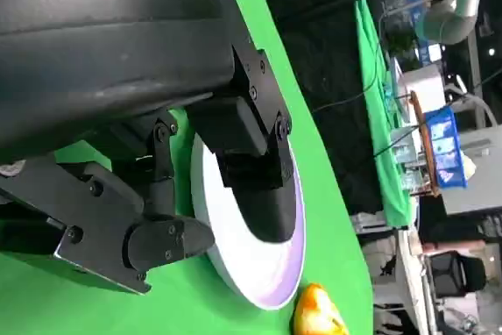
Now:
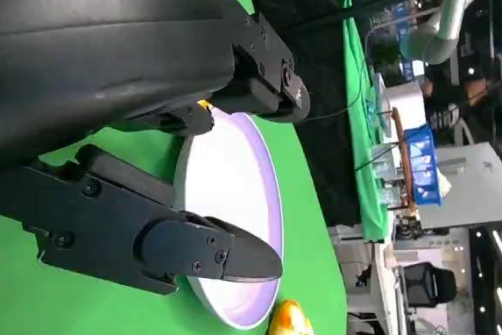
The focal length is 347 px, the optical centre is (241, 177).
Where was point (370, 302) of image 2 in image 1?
[396, 291]
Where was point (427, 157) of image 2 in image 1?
[450, 138]
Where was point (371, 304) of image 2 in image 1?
[398, 294]
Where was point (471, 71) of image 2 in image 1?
[492, 52]
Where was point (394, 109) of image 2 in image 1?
[412, 92]
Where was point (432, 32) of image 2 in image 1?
[448, 10]
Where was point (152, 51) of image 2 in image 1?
on the gripper
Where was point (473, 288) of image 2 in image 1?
out of view
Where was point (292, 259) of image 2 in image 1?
[314, 243]
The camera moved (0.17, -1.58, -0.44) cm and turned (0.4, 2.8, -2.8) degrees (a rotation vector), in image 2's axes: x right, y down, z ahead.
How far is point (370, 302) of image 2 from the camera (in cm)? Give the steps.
Match in image 1: (396, 291)
Lens distortion: small
Without the rotation = (396, 291) rotated by (-0.4, -2.8, 2.8) degrees = (371, 298)
Shift in y = 298 - 302 = -4 px, too small to triangulate
Estimated depth ≈ 126.4 cm
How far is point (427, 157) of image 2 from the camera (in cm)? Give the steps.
Match in image 1: (450, 138)
Lens distortion: small
Without the rotation = (450, 138) rotated by (-0.4, -2.8, 2.8) degrees = (429, 151)
Shift in y = 151 - 157 = -6 px, too small to triangulate
Estimated depth ≈ 99.2 cm
